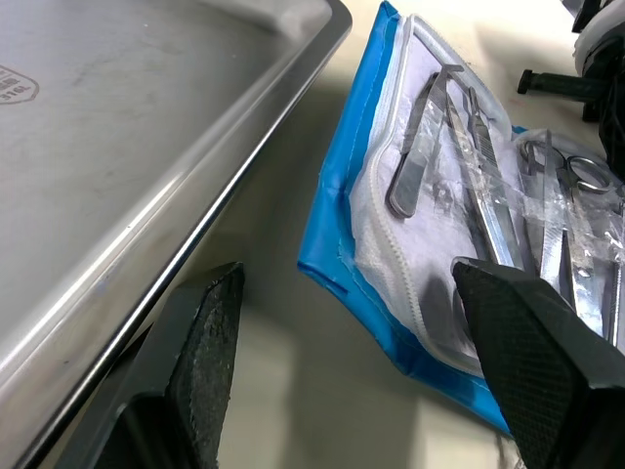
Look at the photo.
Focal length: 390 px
What's the depth of point [146, 167] in this frame?
=> 4.5 in.
the depth at point [377, 258]?
=> 3.4 in.
Give me the depth of point [516, 202].
=> 5.4 in.
Out of point [18, 299] and point [397, 211], which is closer in?
=> Point [18, 299].
Camera-to-point [380, 154] range?
=> 4.3 in.
Tell me the distance from the viewpoint to point [145, 209].
=> 4.0 in.
